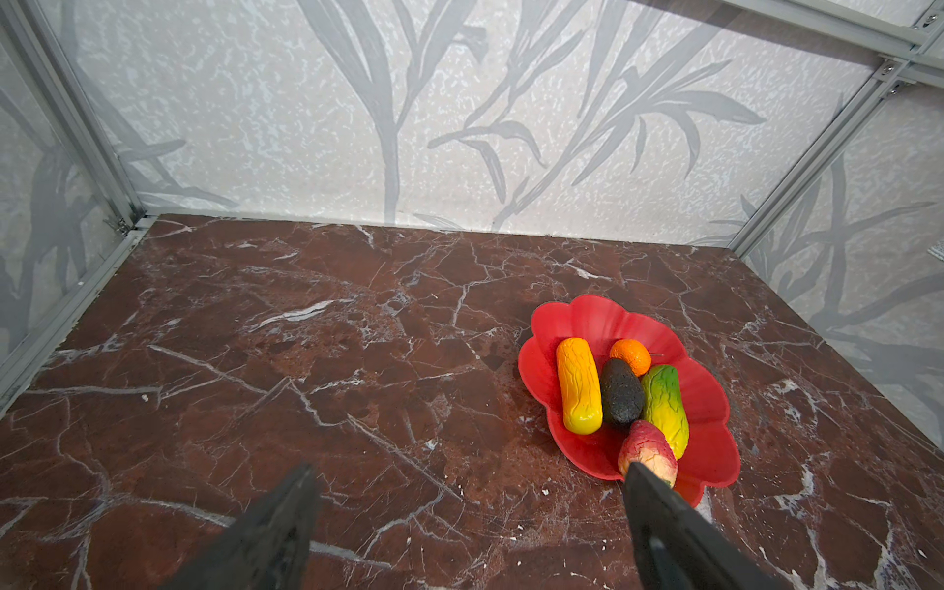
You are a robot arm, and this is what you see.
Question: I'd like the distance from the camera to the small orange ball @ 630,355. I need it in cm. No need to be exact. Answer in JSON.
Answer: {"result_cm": 42}

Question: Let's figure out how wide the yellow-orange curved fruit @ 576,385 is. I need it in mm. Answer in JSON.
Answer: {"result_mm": 44}

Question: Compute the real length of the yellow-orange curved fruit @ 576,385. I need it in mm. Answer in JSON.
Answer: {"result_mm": 111}

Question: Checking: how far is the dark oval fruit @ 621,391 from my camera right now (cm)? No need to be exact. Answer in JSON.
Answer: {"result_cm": 37}

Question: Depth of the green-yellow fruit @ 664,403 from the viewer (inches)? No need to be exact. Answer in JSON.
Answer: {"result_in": 15}

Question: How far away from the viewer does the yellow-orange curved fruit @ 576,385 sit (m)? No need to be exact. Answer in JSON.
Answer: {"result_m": 0.39}

